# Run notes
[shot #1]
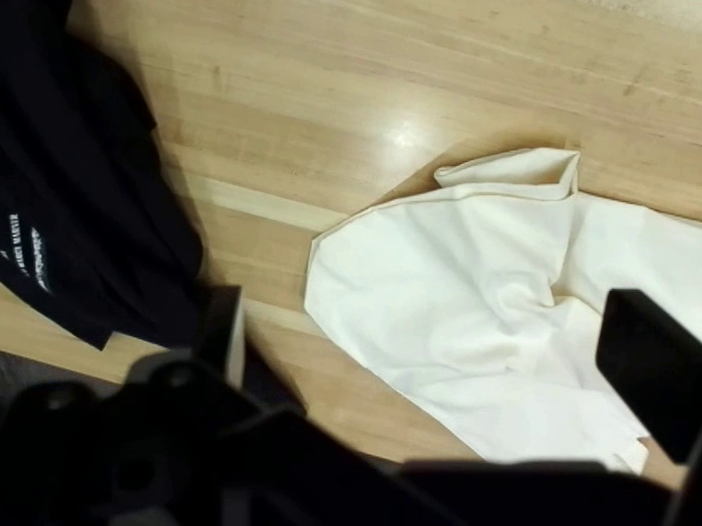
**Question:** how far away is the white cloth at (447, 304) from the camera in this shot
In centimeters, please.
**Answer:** 57.4 centimeters

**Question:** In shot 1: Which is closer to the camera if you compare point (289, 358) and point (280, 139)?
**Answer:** point (280, 139)

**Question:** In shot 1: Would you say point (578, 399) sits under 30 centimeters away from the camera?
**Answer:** nope

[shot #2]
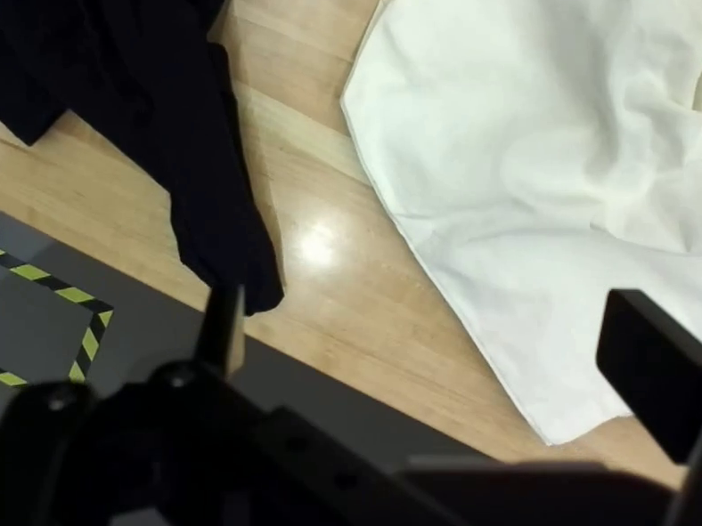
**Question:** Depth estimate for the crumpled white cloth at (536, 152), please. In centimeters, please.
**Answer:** 44.6 centimeters

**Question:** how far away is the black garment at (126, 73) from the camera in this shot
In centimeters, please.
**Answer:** 42.9 centimeters

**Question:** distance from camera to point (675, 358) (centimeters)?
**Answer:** 13.5 centimeters

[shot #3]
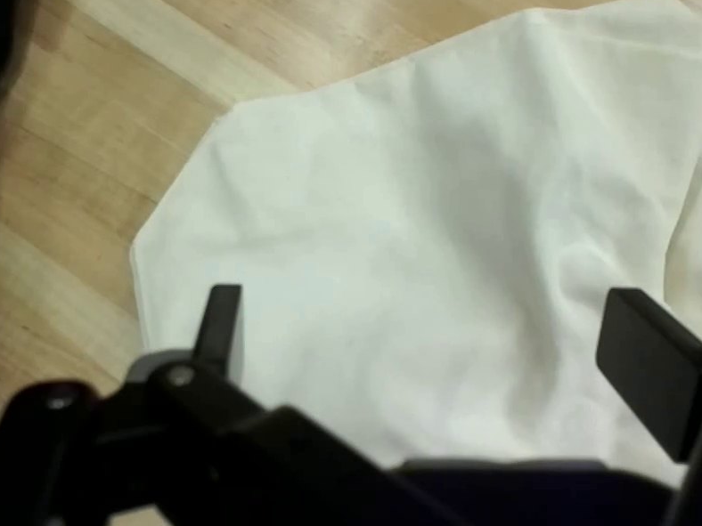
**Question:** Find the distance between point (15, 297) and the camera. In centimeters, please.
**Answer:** 29.4 centimeters

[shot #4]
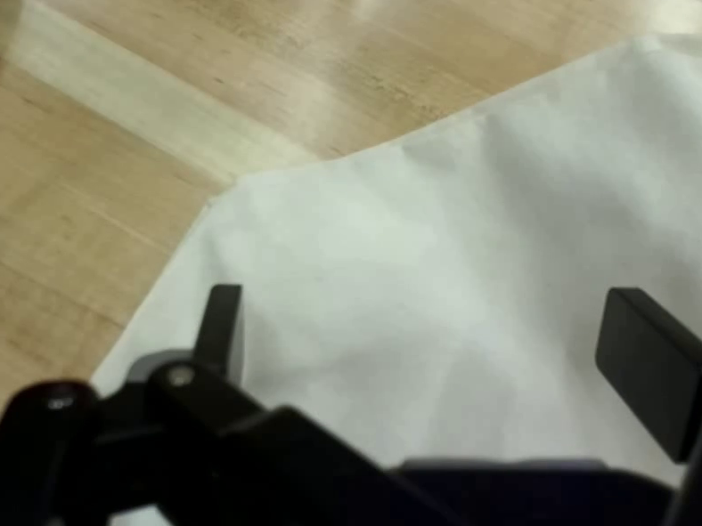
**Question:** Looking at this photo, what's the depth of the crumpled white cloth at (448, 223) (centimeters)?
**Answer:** 21.3 centimeters

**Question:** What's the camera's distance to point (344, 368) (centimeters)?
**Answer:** 19.7 centimeters

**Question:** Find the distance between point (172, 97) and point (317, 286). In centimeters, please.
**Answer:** 8.7 centimeters

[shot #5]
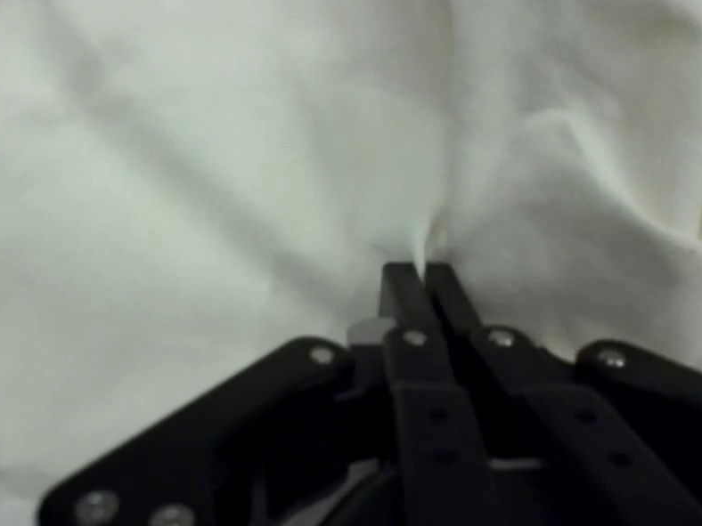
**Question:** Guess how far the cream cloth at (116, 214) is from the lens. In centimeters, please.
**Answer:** 17.3 centimeters

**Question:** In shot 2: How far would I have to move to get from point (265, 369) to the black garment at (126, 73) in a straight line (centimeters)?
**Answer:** 117.7 centimeters

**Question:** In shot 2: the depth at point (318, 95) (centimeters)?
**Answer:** 46.4 centimeters

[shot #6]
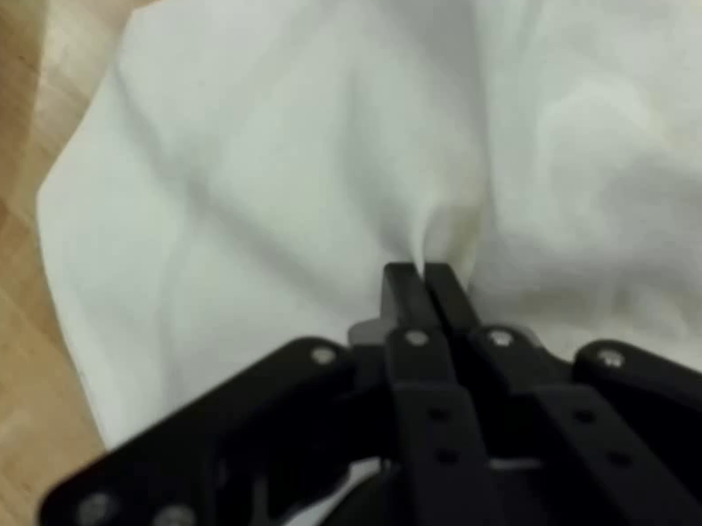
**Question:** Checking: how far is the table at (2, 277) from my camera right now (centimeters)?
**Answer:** 25.6 centimeters

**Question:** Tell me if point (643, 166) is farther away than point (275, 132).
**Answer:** nope

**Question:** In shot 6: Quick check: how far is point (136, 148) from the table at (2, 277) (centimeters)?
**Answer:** 9.8 centimeters

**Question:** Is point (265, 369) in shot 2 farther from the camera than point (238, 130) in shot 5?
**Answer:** yep

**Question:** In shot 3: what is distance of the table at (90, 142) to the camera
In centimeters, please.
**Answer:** 30.1 centimeters

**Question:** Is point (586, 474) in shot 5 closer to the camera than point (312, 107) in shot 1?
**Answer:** yep

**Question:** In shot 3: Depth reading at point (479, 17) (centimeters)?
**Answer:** 31.1 centimeters

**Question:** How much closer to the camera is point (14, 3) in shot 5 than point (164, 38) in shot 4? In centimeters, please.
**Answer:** 5.2 centimeters

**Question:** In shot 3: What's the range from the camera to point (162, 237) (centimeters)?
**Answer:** 28.8 centimeters

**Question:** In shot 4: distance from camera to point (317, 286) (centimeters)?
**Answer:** 20.4 centimeters

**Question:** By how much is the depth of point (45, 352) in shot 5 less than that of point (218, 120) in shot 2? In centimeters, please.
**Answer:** 27.2 centimeters

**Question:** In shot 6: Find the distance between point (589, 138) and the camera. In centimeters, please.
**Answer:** 16.2 centimeters

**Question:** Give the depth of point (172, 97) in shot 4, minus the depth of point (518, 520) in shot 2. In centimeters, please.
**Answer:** 13.8 centimeters

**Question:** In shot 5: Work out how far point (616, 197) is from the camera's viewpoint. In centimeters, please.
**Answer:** 15.6 centimeters

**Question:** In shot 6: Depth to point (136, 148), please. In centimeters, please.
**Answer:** 20.6 centimeters

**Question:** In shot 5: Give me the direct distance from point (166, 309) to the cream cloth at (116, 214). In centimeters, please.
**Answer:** 2.9 centimeters

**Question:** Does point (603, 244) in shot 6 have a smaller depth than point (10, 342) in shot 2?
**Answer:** yep

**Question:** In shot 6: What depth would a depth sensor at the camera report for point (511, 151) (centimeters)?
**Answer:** 16.7 centimeters

